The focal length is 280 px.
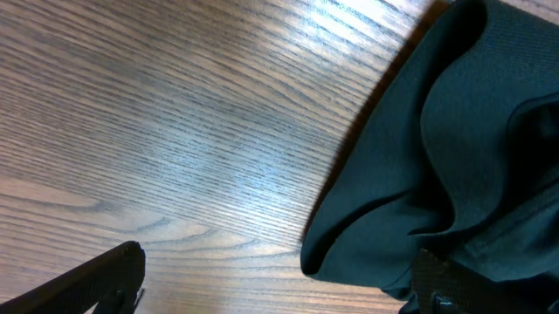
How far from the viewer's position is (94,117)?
146mm

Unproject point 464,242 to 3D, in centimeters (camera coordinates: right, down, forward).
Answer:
(11.8, 5.4, 18.1)

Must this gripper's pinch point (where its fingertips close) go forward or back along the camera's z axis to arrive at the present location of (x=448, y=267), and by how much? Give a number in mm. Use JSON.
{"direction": "back", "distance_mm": 19}

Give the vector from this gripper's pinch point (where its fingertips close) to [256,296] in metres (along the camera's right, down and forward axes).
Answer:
(-0.019, 0.080, 0.136)

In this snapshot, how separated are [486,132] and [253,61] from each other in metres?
0.127

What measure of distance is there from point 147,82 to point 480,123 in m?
0.171

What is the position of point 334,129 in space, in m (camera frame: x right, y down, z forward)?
(0.030, -0.016, 0.155)

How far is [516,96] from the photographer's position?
139mm

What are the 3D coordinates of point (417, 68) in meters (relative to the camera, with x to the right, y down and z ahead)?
(0.067, -0.044, 0.138)

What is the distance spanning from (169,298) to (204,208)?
103 mm

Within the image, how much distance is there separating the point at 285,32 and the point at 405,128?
0.265 ft

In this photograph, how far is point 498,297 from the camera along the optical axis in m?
0.062

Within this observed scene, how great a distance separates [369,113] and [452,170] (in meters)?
0.059

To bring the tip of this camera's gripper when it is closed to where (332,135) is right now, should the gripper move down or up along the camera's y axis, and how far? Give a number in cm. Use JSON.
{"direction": "up", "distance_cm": 4.6}

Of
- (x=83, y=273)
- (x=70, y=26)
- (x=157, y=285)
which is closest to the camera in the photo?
(x=83, y=273)

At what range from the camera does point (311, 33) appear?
13.0 centimetres

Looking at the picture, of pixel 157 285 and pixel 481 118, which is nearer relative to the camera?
pixel 481 118

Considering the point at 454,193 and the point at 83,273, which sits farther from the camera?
the point at 454,193

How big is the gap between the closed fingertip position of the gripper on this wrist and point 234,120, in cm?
8.0

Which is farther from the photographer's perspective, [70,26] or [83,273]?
[70,26]

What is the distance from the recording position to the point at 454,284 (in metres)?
0.074

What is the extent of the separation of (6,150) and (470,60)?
0.241 m

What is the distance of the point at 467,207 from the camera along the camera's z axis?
0.165 meters

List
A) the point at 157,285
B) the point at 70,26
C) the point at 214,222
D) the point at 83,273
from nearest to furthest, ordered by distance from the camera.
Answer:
1. the point at 83,273
2. the point at 70,26
3. the point at 214,222
4. the point at 157,285

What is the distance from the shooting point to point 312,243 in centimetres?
19.9

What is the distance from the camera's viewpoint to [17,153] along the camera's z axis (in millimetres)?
155

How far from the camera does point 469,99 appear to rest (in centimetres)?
14.1
